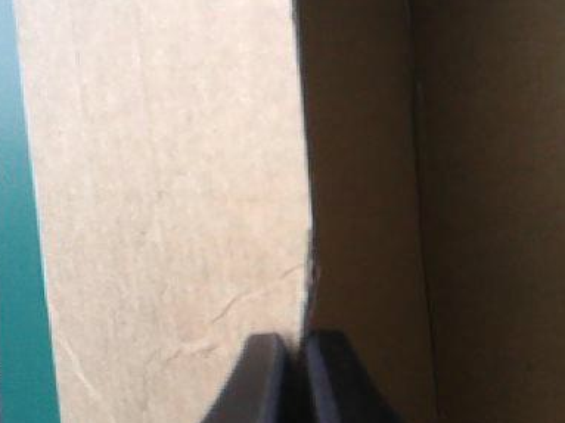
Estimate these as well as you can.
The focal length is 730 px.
Q1. Is point (219, 15) out past 0.26 metres from the camera?
A1. No.

Q2. Tell me how far into the scene point (297, 282) sits, measured from the camera. Give it in metres. Just the number.
A2. 0.118

Q3. How far is point (283, 124) from me, looking through this camera? Give it in metres. Just the number.
A3. 0.116

Q4. is point (98, 56) nearer to camera compared to point (28, 202)
A4. Yes.

Q5. distance camera point (170, 56)
Give it in metres. Just the number.
A5. 0.129

Q6. Range to point (22, 145)? Give it in metres. Just the number.
A6. 0.515

Q7. I'd like to know the distance between point (170, 56) and point (283, 124). Give it in metres. Just the number.
A7. 0.028

